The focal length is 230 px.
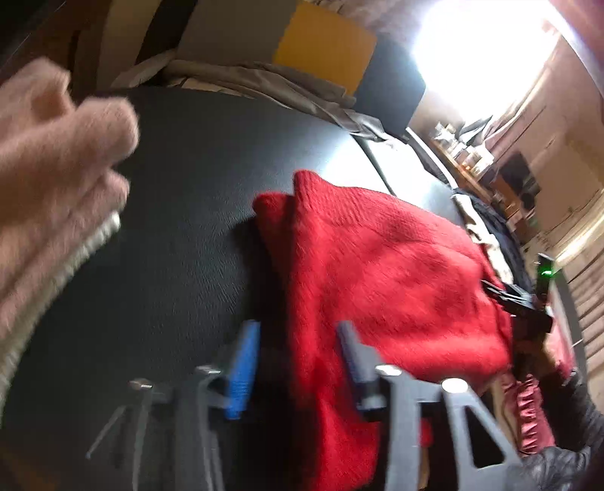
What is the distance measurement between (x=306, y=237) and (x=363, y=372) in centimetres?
10.2

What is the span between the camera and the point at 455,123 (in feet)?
3.920

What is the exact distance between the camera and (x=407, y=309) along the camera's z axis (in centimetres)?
16.4

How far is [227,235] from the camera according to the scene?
193 mm

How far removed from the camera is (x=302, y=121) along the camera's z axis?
39.5 centimetres

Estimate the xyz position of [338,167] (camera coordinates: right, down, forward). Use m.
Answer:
(0.063, -0.149, 0.339)

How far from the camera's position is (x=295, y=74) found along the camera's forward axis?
65.0 cm

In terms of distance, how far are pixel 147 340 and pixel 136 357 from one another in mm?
15

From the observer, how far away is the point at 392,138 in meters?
0.879

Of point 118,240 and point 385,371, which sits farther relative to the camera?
point 118,240

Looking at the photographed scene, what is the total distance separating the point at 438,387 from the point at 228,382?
0.078m

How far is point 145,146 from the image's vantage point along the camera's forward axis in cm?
20.6

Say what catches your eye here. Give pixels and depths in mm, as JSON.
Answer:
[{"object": "folded red sweater", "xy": [377, 264], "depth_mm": 180}]

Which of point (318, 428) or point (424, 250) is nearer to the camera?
point (318, 428)

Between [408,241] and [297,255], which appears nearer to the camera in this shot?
[297,255]

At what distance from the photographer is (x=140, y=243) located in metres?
0.155

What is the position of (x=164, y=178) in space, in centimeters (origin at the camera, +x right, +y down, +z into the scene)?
(-13.4, -8.5, 19.6)
